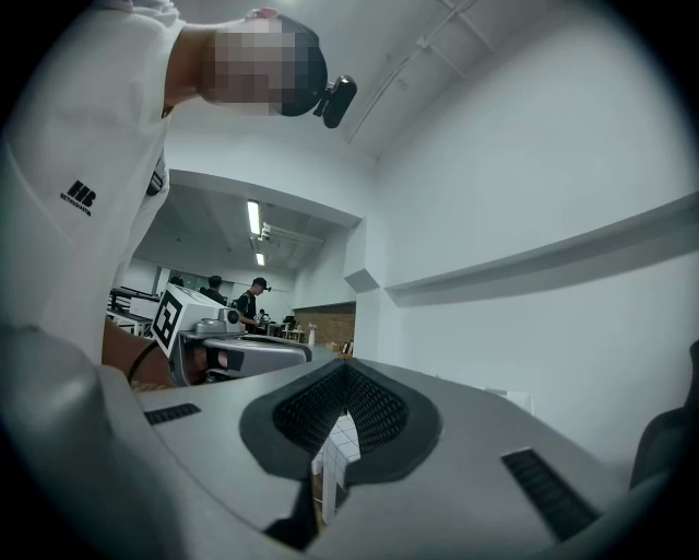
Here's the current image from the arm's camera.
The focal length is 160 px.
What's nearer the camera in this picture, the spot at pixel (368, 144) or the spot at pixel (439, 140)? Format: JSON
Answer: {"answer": "spot at pixel (439, 140)"}
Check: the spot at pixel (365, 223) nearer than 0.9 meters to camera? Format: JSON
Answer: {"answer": false}
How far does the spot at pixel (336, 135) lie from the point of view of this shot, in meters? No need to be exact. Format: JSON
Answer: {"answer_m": 1.7}
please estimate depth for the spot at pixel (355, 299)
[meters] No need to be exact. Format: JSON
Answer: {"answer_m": 2.0}
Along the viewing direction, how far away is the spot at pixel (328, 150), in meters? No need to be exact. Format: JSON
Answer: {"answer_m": 1.6}
